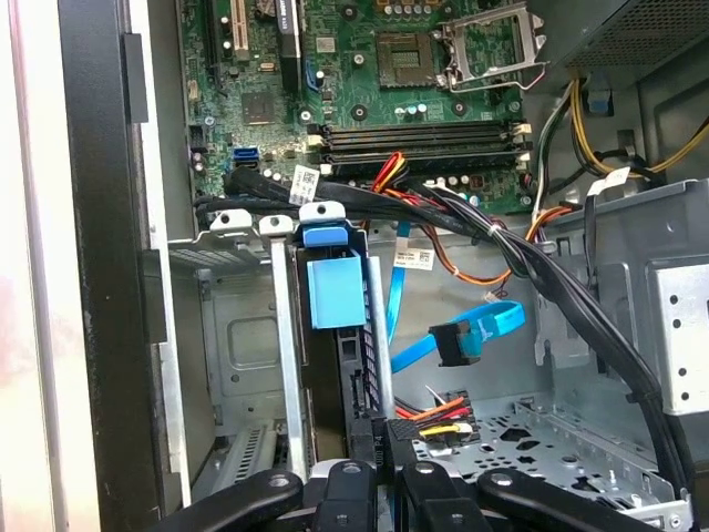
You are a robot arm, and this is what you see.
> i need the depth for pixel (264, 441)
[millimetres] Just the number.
270
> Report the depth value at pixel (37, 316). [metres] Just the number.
0.303
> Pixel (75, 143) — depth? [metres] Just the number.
0.142
